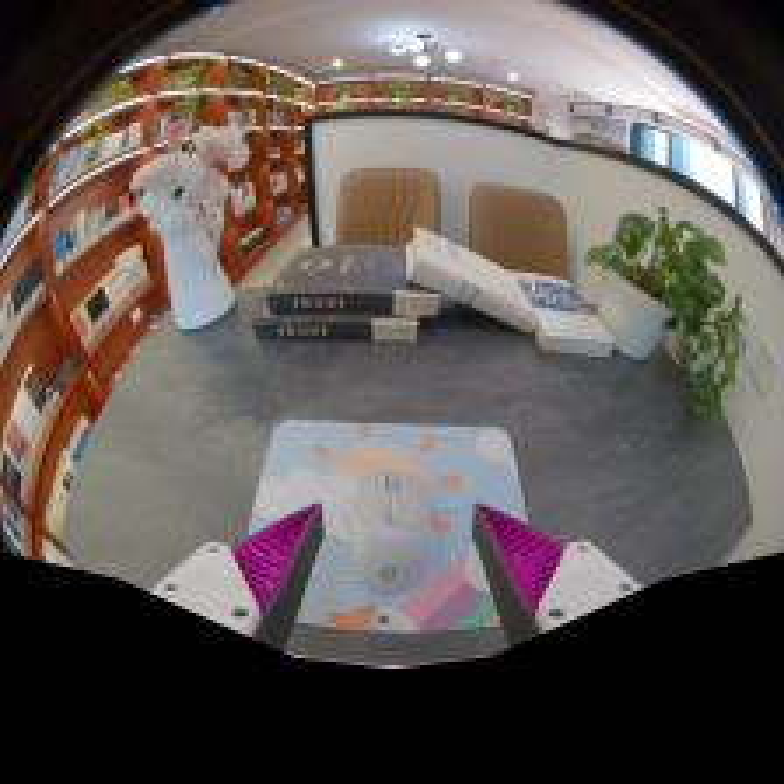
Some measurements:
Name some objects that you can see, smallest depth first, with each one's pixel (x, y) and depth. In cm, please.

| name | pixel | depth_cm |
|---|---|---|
| white computer mouse | [390, 509] | 22.4 |
| colorful mouse pad | [306, 463] | 28.6 |
| pink flower | [204, 201] | 28.9 |
| white flower vase | [635, 320] | 36.3 |
| white book | [439, 264] | 37.3 |
| thick black book | [267, 327] | 40.4 |
| thick black book | [358, 278] | 41.1 |
| white flower vase | [201, 288] | 41.7 |
| brown chair | [512, 229] | 87.7 |
| brown chair | [372, 204] | 105.8 |

